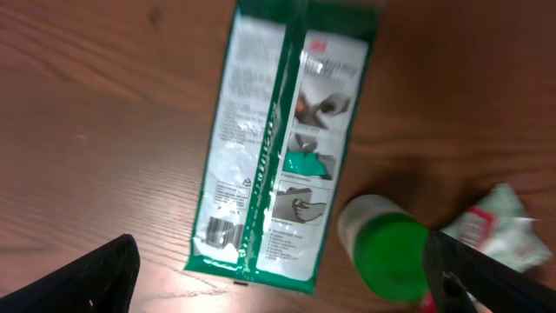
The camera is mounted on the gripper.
point <187, 56> depth (from camera)	281 mm
lens-to-point <295, 300> distance	312 mm
more remote of point <472, 96> and point <109, 260>	Point <472, 96>
point <330, 264> depth (from camera)	306 mm
depth reading for point <32, 262>	309 mm
